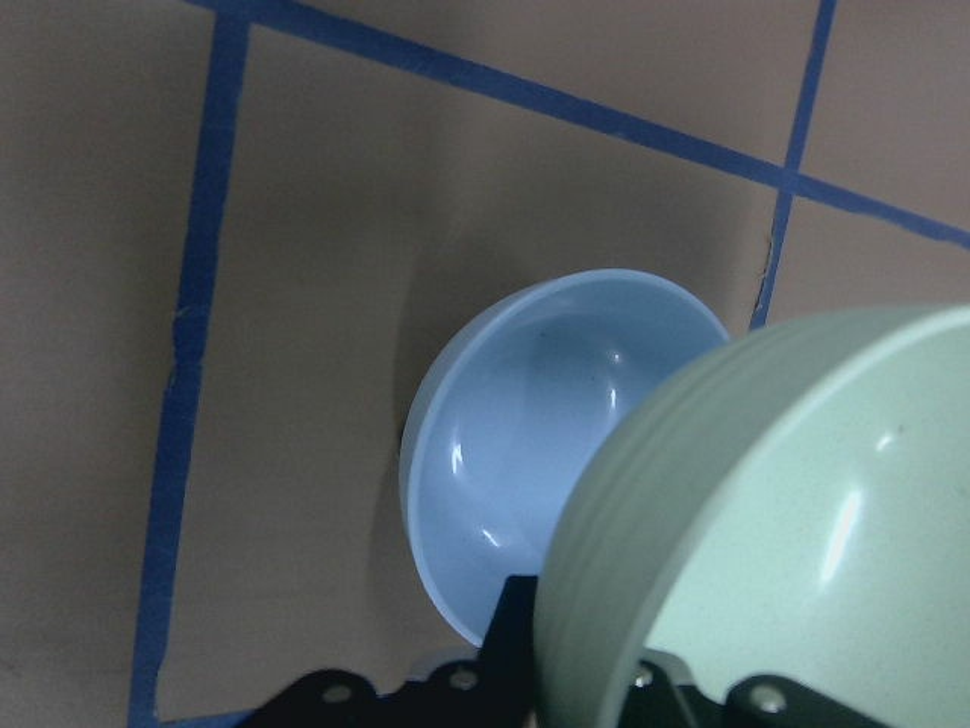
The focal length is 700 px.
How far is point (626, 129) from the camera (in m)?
0.279
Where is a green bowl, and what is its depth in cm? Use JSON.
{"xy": [804, 531], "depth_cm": 15.9}
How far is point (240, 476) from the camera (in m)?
0.237
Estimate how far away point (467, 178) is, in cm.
25.3
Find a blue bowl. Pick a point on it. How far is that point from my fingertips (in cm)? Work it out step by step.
Where the fingertips would meet: at (543, 619), depth ≈ 16.0 cm
Blue bowl: at (531, 457), depth ≈ 27.8 cm
Ahead = object depth − fingertip depth = 27.8 − 16.0 = 11.8 cm
Right of the fingertips ≈ 0.4 cm
Down from the fingertips ≈ -2.2 cm
Total distance = √(ahead² + right² + down²) = √(11.8² + 0.4² + (-2.2)²) = 12.0 cm
